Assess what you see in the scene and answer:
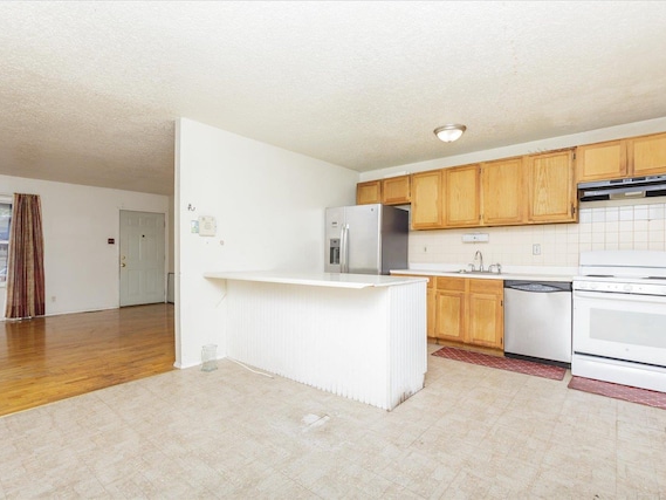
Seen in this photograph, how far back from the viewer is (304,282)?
2.54 meters

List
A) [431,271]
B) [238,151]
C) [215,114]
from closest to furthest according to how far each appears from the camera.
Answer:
[215,114], [238,151], [431,271]

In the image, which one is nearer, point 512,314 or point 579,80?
point 579,80

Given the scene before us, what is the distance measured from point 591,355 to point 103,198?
8.03 m

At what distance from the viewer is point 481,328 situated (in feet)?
12.7

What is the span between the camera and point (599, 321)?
3.12 meters

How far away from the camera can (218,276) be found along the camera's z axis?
3381mm

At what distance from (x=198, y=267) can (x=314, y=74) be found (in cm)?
214

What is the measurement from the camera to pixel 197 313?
3521mm

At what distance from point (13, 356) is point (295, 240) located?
335cm

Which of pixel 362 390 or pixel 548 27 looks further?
pixel 362 390

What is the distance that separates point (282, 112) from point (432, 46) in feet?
4.99

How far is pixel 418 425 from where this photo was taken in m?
2.27

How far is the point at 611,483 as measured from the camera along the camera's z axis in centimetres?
173

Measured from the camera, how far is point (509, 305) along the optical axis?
145 inches

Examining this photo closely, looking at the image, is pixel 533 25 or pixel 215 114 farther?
pixel 215 114

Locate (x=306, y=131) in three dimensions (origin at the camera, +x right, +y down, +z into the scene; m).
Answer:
(-0.29, -1.27, 3.76)

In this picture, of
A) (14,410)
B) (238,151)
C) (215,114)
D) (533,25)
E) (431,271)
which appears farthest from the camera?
(431,271)

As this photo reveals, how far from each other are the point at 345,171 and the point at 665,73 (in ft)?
11.9

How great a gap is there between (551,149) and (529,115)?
0.89 m

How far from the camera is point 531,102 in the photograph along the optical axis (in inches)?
118

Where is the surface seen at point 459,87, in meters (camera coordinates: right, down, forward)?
(0.99, -1.27, 2.74)

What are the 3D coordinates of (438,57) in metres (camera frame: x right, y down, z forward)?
(0.70, -1.27, 2.32)
